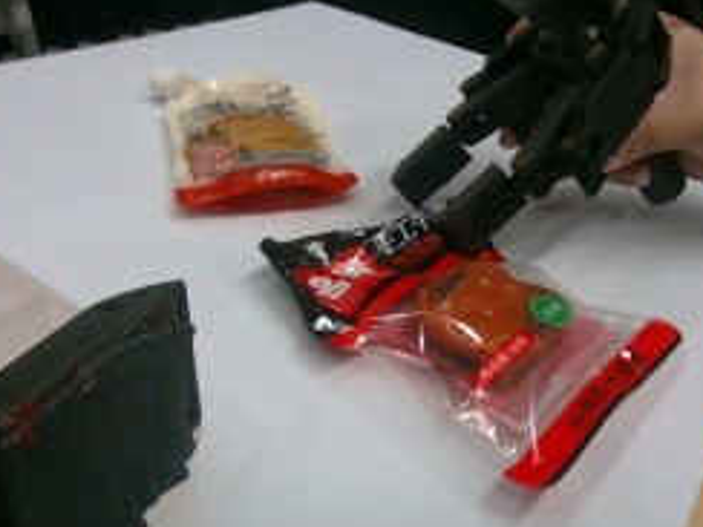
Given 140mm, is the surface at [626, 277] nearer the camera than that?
No.
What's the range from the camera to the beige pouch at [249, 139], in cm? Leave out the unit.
35.5
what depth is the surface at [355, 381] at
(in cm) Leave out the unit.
23.4
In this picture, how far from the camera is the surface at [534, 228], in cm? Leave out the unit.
32.9
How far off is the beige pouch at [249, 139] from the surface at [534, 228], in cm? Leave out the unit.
16.3
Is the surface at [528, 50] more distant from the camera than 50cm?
No.
